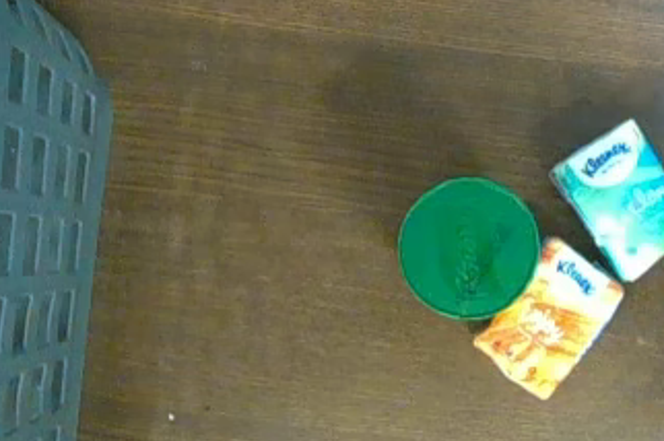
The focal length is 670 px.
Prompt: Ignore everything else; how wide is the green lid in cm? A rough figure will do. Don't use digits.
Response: Six centimetres

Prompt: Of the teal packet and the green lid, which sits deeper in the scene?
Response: The teal packet

